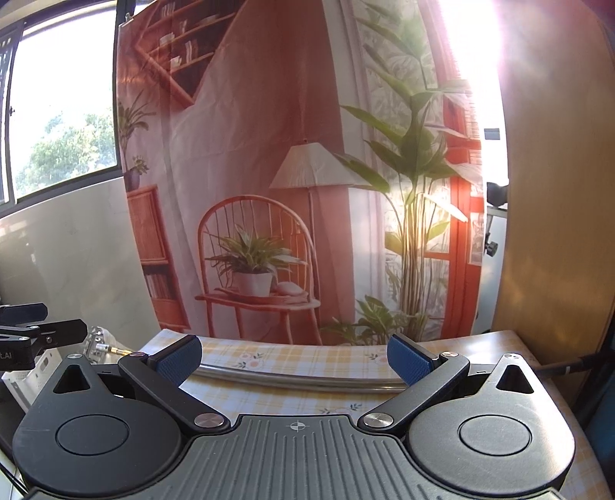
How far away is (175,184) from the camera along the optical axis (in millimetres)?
921

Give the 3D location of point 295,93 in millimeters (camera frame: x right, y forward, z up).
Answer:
(0, 698, 491)

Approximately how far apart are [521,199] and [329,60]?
600mm

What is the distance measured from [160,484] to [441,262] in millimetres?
837

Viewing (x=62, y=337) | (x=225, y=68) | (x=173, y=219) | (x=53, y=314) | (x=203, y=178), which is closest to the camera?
(x=62, y=337)

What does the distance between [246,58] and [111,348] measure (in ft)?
3.005

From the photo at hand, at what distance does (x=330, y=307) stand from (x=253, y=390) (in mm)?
470

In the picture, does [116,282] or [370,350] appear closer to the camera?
[370,350]

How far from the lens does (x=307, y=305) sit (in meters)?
0.939

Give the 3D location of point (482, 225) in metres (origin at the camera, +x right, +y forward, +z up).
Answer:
(0.518, 0.674, 0.122)

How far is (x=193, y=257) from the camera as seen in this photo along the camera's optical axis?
1006 mm

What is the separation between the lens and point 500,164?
1.971ft

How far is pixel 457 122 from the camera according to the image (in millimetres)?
600

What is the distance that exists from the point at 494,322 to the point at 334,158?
2.004 feet

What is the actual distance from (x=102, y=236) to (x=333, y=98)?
4.021 feet

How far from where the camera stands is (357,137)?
0.700 meters

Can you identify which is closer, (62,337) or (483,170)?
(62,337)

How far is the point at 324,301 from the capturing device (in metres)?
0.919

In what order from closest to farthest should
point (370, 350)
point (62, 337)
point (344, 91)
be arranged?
point (62, 337), point (370, 350), point (344, 91)

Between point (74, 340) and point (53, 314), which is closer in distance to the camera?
point (74, 340)

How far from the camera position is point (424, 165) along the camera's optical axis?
67.5 cm

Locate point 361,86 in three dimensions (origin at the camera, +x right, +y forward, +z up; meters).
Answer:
(0.177, 0.643, 0.487)

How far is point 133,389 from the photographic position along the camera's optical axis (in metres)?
0.073
